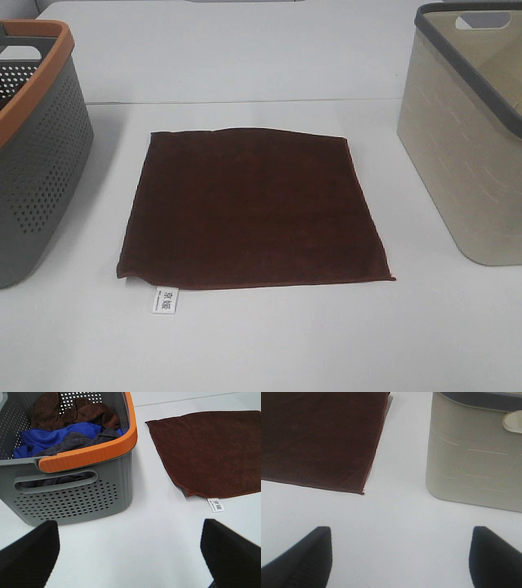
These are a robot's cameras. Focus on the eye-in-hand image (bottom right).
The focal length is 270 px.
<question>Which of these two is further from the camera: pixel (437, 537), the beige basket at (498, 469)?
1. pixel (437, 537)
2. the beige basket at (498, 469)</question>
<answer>1</answer>
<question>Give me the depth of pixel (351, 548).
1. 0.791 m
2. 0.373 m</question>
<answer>2</answer>
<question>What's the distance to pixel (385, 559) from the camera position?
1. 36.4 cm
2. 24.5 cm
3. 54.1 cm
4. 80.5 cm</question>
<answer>1</answer>
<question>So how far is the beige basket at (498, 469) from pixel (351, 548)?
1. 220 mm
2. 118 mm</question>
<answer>1</answer>
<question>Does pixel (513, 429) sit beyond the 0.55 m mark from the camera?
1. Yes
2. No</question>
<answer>2</answer>
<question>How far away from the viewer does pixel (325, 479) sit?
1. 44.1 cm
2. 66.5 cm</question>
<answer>1</answer>
